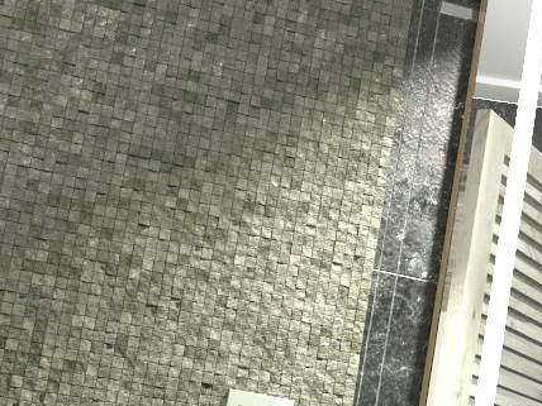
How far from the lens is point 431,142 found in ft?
7.15

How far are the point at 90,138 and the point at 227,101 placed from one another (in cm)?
26

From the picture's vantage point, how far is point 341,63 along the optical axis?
7.13 ft

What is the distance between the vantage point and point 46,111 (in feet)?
6.71

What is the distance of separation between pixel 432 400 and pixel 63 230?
2.43ft

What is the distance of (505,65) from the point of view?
219 centimetres

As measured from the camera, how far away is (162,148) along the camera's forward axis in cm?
207

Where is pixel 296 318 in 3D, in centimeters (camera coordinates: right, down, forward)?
(5, 22, 206)

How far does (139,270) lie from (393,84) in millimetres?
618

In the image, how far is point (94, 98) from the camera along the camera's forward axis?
207 centimetres

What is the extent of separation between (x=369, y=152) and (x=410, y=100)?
0.14 meters

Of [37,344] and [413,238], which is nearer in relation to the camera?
[37,344]

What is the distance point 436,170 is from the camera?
7.12 ft

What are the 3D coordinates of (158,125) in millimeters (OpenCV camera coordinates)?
(-205, -141, 2083)

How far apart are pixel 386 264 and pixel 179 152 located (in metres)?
0.45

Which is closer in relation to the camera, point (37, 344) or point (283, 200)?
point (37, 344)

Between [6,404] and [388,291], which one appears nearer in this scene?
[6,404]

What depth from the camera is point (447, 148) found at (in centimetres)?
218

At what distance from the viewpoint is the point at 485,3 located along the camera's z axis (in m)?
2.22

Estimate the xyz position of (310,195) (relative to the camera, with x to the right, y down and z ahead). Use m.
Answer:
(0.08, -0.01, 2.11)

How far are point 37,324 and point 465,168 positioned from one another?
2.79 feet
